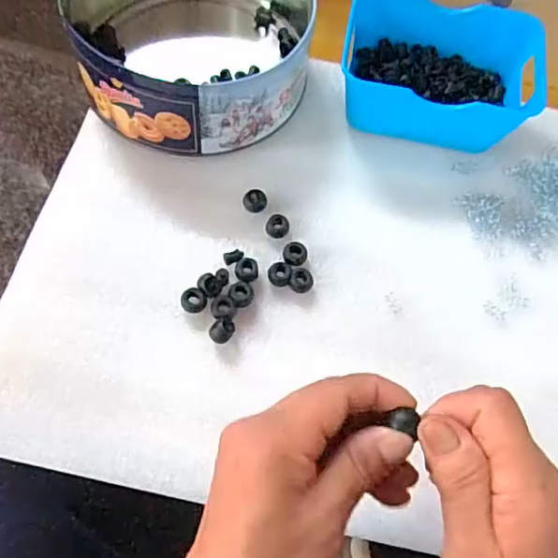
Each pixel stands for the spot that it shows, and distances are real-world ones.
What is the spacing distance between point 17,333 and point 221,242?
0.500 feet

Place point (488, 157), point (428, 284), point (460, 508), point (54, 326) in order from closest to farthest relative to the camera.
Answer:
point (460, 508) < point (54, 326) < point (428, 284) < point (488, 157)

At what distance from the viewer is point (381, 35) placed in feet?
1.570

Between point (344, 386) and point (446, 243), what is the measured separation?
0.718 ft

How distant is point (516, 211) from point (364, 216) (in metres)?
0.121

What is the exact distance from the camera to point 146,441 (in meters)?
0.360

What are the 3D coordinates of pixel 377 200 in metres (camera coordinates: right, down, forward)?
(0.078, -0.062, 0.440)

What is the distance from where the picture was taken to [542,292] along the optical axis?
1.387 ft

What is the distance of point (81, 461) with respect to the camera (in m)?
0.348

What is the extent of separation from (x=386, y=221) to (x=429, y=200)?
4.1 cm

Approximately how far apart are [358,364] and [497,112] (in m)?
0.208

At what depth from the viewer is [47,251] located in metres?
0.393

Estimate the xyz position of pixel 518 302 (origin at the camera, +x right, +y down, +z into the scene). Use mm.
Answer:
(178, 18, 415)

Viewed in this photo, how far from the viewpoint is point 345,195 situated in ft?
1.449

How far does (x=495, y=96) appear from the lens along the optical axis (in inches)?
18.09

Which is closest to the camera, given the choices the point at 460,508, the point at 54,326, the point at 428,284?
the point at 460,508

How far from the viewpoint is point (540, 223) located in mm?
438

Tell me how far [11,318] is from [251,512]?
0.752ft

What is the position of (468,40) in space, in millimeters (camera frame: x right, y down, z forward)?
(157, -198, 462)

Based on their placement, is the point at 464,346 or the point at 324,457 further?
the point at 464,346

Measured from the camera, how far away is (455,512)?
0.754 ft

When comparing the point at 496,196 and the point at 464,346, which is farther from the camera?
the point at 496,196
